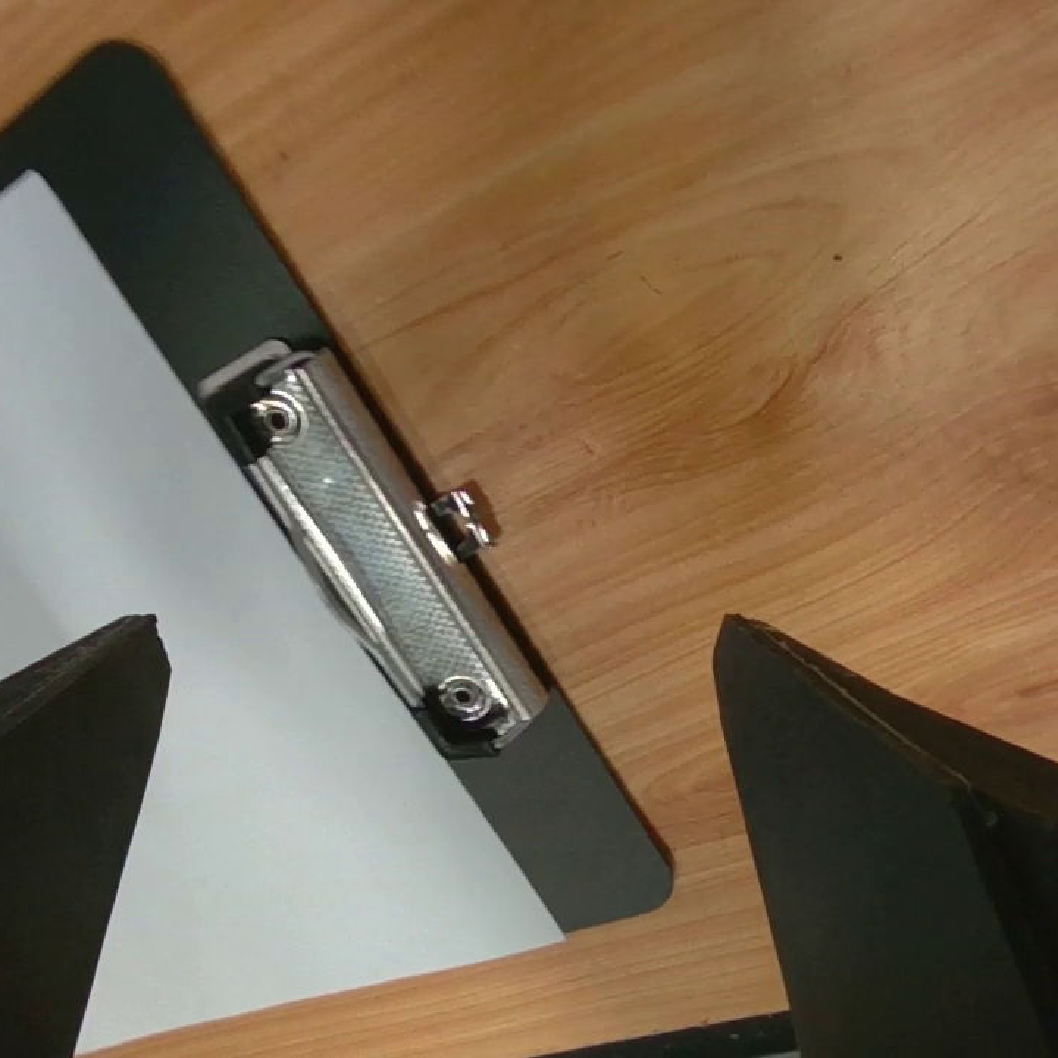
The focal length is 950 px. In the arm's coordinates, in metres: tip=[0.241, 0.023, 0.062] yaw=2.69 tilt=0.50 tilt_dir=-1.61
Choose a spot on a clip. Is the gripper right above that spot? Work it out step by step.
Clip: pixel (378, 540)
Where the gripper would land: (488, 517)
Gap right in the image ≈ -0.022 m
Gap up in the image ≈ -0.006 m
Image right, in the arm's axes = (cos(yaw), sin(yaw)) = (cos(2.69), sin(2.69)) = (-0.900, 0.436)
Image up, in the arm's axes = (-sin(yaw), cos(yaw)) = (-0.436, -0.900)
Move = gap right * image right + gap up * image up = -0.022 * (-0.900, 0.436) + (-0.006) * (-0.436, -0.900) = (0.022, -0.004) m
Goal = tip + move = (0.241, 0.023) + (0.022, -0.004) = (0.263, 0.019) m
Length of the move = sqrt(0.022^2 + (-0.004)^2) = 0.022 m
Lined up (within 0.02 m)? 0.022 >= 0.02, so no
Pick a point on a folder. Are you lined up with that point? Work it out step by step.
Folder: pixel (187, 246)
Where the gripper would land: (488, 517)
Gap right in the image ≈ -0.058 m
Gap up in the image ≈ 0.052 m
Image right, in the arm's axes = (cos(yaw), sin(yaw)) = (cos(2.69), sin(2.69)) = (-0.900, 0.436)
Image up, in the arm's axes = (-sin(yaw), cos(yaw)) = (-0.436, -0.900)
Move = gap right * image right + gap up * image up = -0.058 * (-0.900, 0.436) + 0.052 * (-0.436, -0.900) = (0.030, -0.072) m
Goal = tip + move = (0.241, 0.023) + (0.030, -0.072) = (0.271, -0.049) m
Length of the move = sqrt(0.030^2 + (-0.072)^2) = 0.078 m
Lined up (within 0.02 m)? 0.078 >= 0.02, so no
